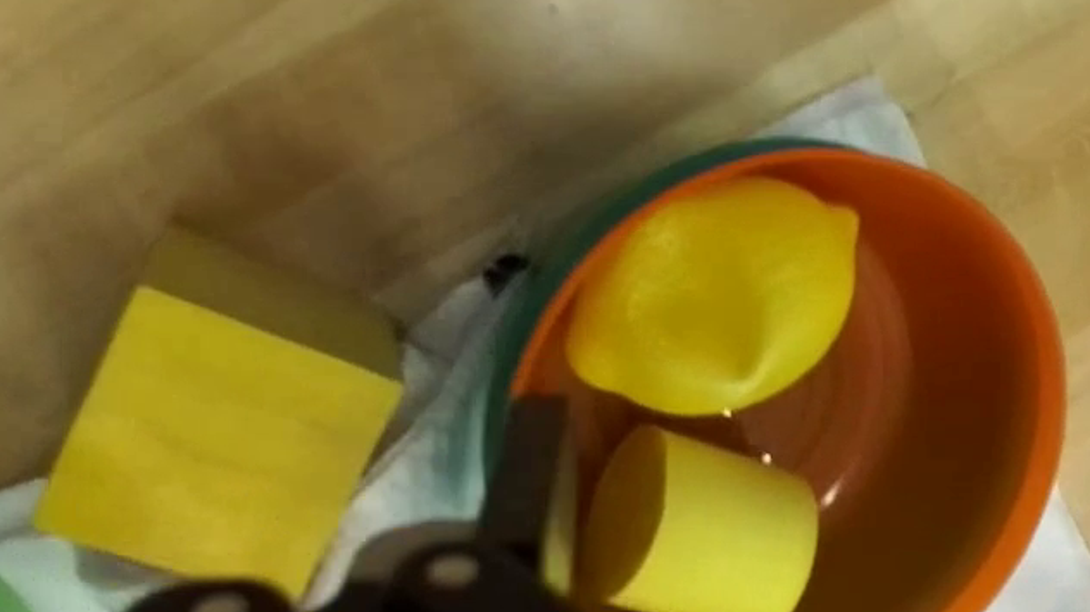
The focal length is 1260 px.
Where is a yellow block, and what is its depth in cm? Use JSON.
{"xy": [223, 442], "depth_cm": 23.5}
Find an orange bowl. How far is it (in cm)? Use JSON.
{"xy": [971, 442], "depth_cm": 29.7}
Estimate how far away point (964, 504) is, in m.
0.294
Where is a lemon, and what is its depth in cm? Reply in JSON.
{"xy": [725, 295], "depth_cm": 24.4}
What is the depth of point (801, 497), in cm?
27.5
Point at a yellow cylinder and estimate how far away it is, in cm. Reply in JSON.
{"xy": [713, 535], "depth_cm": 26.0}
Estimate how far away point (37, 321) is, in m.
0.269
